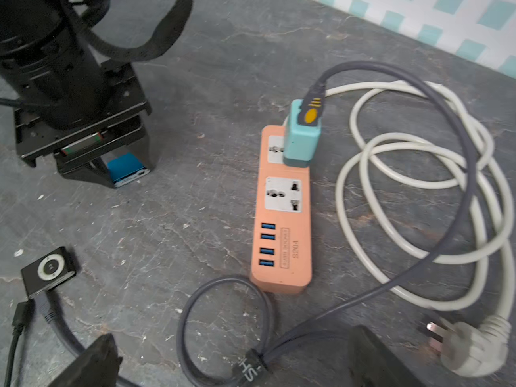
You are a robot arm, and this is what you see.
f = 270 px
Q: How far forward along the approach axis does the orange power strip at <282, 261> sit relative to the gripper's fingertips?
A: 4.6 in.
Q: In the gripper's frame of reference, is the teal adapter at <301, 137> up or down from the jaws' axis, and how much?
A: 1.3 in up.
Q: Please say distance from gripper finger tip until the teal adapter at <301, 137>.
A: 7.1 in.
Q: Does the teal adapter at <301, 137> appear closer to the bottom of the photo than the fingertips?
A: No.
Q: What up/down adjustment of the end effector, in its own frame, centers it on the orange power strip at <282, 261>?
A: 2.0 in down.
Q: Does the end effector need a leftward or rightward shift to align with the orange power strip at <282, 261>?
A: Right.
